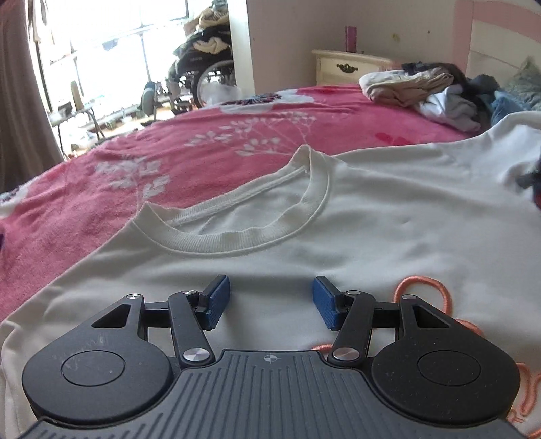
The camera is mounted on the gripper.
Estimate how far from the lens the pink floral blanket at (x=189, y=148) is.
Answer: Estimated at 32.9 cm.
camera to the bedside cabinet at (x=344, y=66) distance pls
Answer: It's about 111.2 cm away.
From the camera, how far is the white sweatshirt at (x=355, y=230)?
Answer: Around 19.8 cm.
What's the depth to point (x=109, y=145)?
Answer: Somewhere near 37.5 cm.
